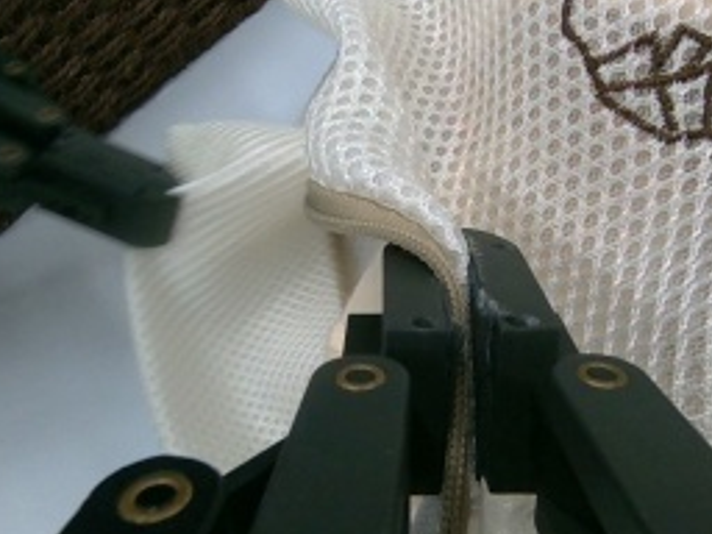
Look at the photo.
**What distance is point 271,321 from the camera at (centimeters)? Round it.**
20 centimeters, roughly.

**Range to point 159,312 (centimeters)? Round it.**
Roughly 20 centimeters from the viewpoint.

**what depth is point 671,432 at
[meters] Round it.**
Depth: 0.06 meters.

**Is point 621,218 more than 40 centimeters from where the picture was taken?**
nope

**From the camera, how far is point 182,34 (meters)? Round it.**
I'd estimate 0.32 meters.

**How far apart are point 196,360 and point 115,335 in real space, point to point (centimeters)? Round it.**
Looks like 8 centimeters.

